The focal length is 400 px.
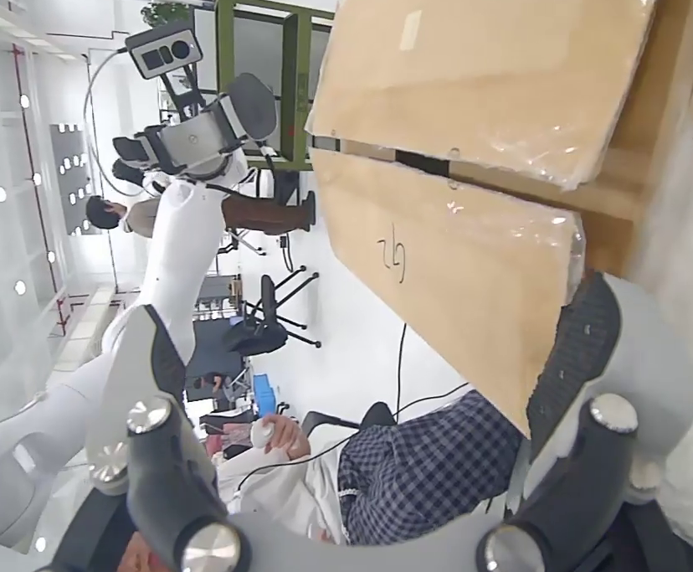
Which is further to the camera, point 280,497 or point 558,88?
point 280,497

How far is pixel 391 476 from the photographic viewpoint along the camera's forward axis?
775 mm

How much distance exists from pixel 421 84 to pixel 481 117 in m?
0.061

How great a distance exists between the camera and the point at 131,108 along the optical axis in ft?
18.268

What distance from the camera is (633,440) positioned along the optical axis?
67 mm

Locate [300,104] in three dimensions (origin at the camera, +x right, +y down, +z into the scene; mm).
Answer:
(-221, -806, 1790)

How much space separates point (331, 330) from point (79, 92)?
5.449 metres

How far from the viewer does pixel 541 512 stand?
2.36 inches

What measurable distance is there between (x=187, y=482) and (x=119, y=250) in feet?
22.577

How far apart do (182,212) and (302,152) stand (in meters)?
1.500

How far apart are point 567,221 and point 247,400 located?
4916 mm

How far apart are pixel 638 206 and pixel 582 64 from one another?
50mm

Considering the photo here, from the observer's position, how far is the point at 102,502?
0.078 meters

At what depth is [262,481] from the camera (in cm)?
105.1

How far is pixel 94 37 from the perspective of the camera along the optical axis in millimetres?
5537

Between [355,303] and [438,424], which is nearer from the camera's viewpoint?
[438,424]

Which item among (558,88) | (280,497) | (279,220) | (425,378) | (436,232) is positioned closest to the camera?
(558,88)

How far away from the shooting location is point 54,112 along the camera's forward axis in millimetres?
5671

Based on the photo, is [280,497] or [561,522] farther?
[280,497]

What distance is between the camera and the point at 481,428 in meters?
0.768

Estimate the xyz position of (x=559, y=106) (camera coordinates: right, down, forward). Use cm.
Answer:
(7.0, -6.0, 12.7)

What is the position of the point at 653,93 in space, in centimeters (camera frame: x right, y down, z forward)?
(9.3, -5.9, 11.0)

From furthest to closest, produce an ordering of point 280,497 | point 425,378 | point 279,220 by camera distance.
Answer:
point 279,220 → point 425,378 → point 280,497
